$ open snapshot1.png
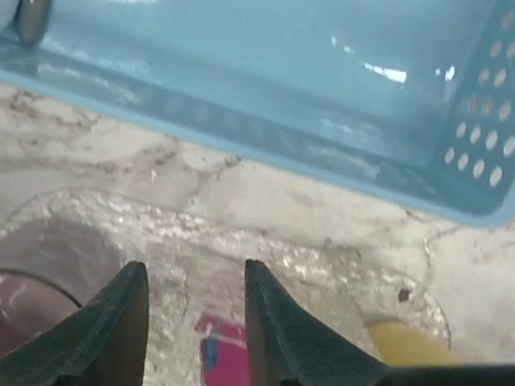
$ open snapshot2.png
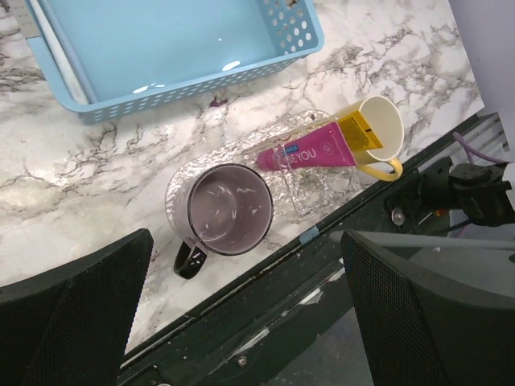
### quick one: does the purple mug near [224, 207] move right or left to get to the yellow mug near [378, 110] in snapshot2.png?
right

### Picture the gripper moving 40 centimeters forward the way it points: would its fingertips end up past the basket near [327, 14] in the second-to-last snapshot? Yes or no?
Yes

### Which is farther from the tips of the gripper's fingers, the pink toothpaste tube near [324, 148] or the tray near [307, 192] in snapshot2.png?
tray

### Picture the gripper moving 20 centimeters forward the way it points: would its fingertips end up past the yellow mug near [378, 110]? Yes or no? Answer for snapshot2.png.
No

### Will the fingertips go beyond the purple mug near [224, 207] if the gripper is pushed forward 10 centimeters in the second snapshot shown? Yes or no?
No

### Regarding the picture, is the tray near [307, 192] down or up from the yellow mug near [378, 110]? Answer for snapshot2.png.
down

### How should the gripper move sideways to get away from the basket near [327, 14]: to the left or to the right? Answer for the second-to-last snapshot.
left

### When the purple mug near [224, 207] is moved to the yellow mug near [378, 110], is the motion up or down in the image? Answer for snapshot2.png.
up

